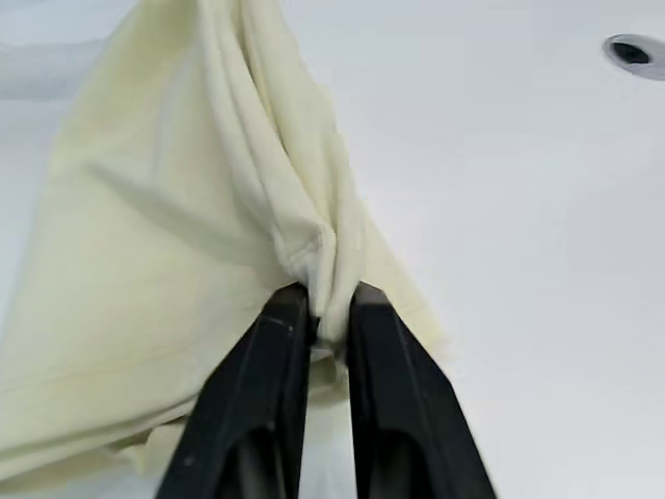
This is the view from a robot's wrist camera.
3D distance between point [266, 185] and point [240, 288] ... 47 mm.
point [240, 288] z distance from camera ... 122 mm.
estimated depth of point [157, 214] ... 148 mm.
camera proximity point [350, 260] vs point [235, 48] ... Point [350, 260].
point [131, 437] vs point [166, 232] farther ... Point [166, 232].
point [350, 260] ↔ point [166, 232] distance ... 103 mm.
point [266, 185] depth value ... 92 mm.
